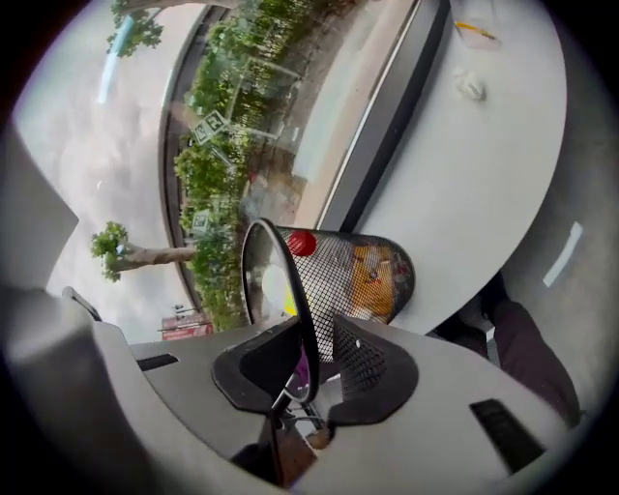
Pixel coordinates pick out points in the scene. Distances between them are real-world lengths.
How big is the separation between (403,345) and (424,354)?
1.2 cm

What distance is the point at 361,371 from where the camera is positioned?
0.224ft

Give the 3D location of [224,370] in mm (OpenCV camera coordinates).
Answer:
(-37, 52, 45)

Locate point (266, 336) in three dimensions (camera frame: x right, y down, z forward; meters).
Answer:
(-0.027, 0.052, 0.075)

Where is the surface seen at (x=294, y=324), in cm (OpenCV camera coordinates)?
(-1.3, 5.4, 9.5)

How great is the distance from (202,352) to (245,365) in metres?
0.02

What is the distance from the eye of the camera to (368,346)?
6.6cm

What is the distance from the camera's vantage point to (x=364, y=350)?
0.07 meters

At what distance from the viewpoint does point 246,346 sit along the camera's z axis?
63mm

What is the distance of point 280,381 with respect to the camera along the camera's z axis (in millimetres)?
76

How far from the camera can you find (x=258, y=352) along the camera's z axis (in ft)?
0.21

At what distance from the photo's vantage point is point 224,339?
6.5 centimetres

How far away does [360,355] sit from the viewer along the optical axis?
7.1 centimetres

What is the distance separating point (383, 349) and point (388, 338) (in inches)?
0.41

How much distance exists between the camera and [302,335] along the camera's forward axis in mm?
97

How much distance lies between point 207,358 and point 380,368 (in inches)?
3.25
